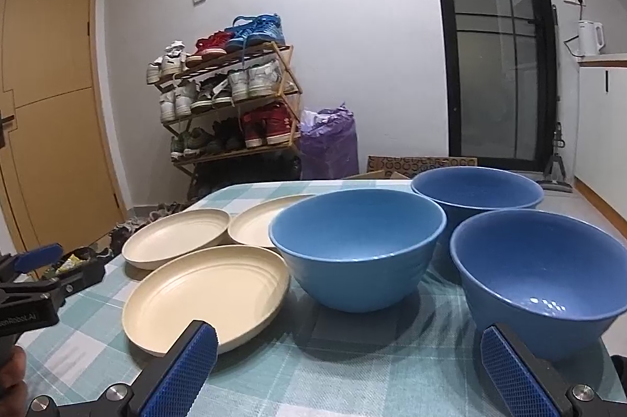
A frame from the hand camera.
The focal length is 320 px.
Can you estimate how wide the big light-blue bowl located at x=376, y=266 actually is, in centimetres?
Looks like 12.4 centimetres.
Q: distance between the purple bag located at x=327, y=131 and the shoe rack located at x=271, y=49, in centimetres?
My estimate is 44.3 centimetres.
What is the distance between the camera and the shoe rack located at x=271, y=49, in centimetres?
The depth is 110.2 centimetres.
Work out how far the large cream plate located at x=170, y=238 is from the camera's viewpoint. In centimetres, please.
Depth: 50.0 centimetres.
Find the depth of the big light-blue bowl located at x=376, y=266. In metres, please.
Looks like 0.233 metres.
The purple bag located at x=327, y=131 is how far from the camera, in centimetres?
Close to 109.4 centimetres.
